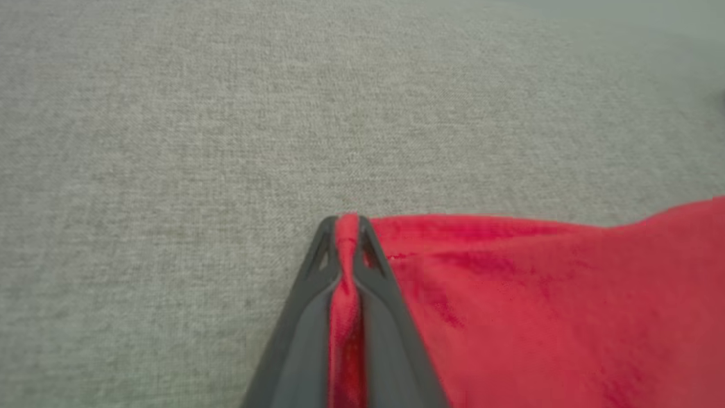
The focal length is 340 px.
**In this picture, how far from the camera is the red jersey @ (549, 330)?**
~9.6 cm

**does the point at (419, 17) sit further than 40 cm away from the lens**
No

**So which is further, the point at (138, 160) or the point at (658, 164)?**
The point at (658, 164)

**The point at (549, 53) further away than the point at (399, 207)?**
Yes

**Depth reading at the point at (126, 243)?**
~8.2 cm

